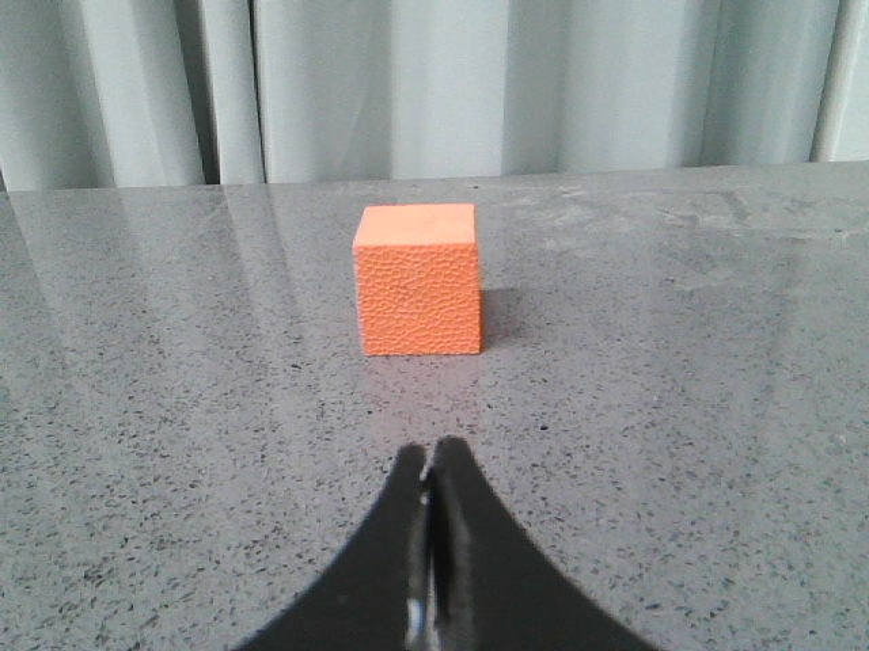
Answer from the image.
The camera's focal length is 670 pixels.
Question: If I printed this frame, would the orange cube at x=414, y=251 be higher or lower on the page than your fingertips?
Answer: higher

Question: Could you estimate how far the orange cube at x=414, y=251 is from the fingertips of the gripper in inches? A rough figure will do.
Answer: 8 inches

